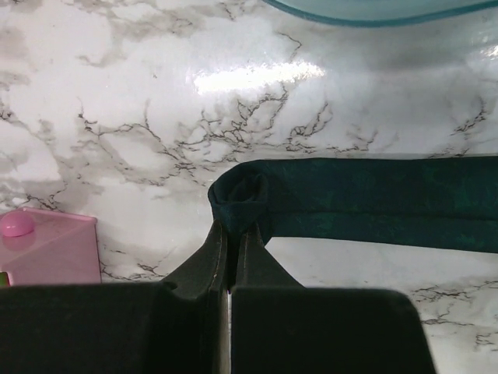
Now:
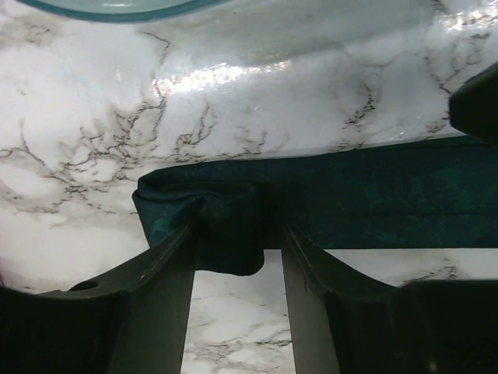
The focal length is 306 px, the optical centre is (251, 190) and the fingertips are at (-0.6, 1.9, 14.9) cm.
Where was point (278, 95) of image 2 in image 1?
[394, 99]
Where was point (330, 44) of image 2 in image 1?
[453, 58]
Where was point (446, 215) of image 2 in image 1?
out of view
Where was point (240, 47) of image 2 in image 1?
[367, 53]
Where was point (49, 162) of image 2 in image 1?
[165, 139]
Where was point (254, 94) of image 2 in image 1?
[371, 97]
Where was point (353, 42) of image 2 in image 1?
[476, 59]
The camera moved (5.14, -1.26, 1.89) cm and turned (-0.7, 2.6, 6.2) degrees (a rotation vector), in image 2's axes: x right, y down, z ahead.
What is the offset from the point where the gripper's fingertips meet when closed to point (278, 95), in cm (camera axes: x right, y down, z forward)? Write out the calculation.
In image 1: (394, 99)
Lens distortion: small
Corrected for the turn = (394, 99) rotated by (0.7, -2.6, -6.2) degrees = (367, 83)
Shift in x = 367 − 278 = 89 px
Pixels from centre = 367 − 251 = 116 px
Depth = (focal length × move right − pixels from centre × move ahead) / shift = (306 × 5.14 − 116 × 1.89) / 89 = (1572.84 − 219.24) / 89 = 1353.6 / 89 = 15.2 cm
Right of the camera = (x − centre x) × depth / focal length = (278 − 251) × 15.2 / 306 = 1.3 cm
Down from the camera = (y − centre y) × depth / focal length = (95 − 190) × 15.2 / 306 = -4.7 cm
From the fingertips = (right, down, depth) − fingertips = (1.3, -4.7, 15.2) − (-0.6, 1.9, 14.9) = (1.9, -6.6, 0.3) cm
Between the fingers? no
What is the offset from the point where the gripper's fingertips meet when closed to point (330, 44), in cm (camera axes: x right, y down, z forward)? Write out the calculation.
In image 1: (453, 58)
Lens distortion: small
Corrected for the turn = (453, 58) rotated by (0.7, -2.6, -6.2) degrees = (420, 37)
Shift in x = 420 − 330 = 90 px
Pixels from centre = 420 − 251 = 169 px
Depth = (focal length × move right − pixels from centre × move ahead) / shift = (306 × 5.14 − 169 × 1.89) / 90 = (1572.84 − 319.41) / 90 = 1253.43 / 90 = 13.9 cm
Right of the camera = (x − centre x) × depth / focal length = (330 − 251) × 13.9 / 306 = 3.6 cm
Down from the camera = (y − centre y) × depth / focal length = (44 − 190) × 13.9 / 306 = -6.6 cm
From the fingertips = (right, down, depth) − fingertips = (3.6, -6.6, 13.9) − (-0.6, 1.9, 14.9) = (4.2, -8.5, -1.0) cm
Between the fingers? no
